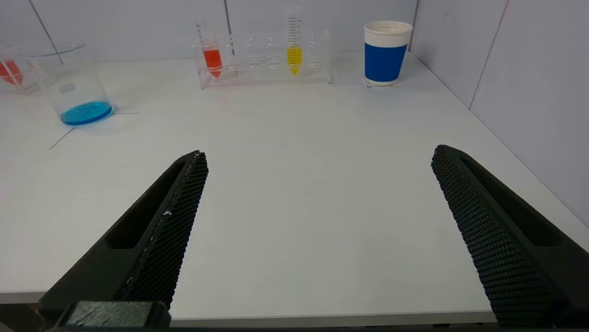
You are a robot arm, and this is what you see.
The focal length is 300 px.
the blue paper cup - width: 6 cm.
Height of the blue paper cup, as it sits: 9 cm.
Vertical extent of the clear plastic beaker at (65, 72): 10 cm.
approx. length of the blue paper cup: 11 cm.
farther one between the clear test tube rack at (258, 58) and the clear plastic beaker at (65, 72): The clear test tube rack.
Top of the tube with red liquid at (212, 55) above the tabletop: 8 cm.
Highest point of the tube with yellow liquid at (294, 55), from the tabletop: 11 cm.
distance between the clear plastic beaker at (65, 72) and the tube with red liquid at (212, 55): 22 cm.
